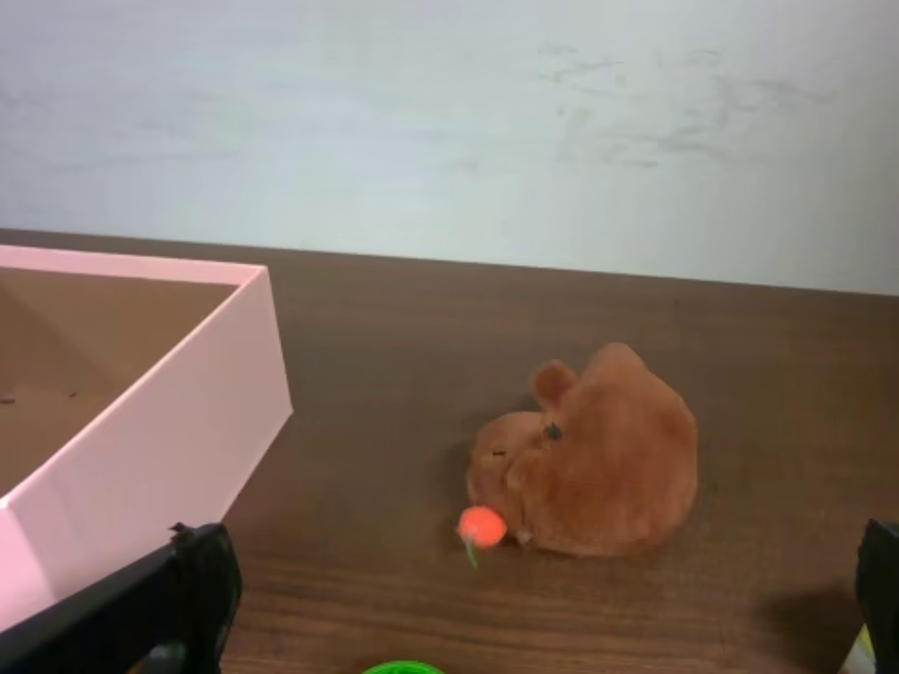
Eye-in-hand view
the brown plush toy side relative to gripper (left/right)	right
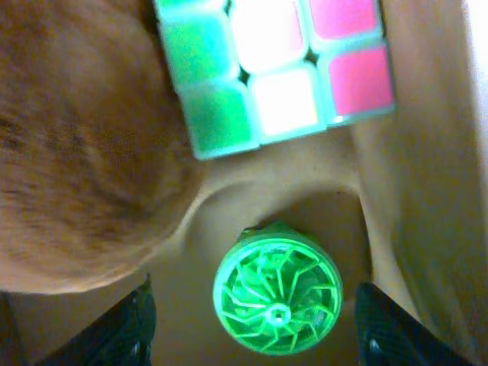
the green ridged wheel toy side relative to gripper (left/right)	right
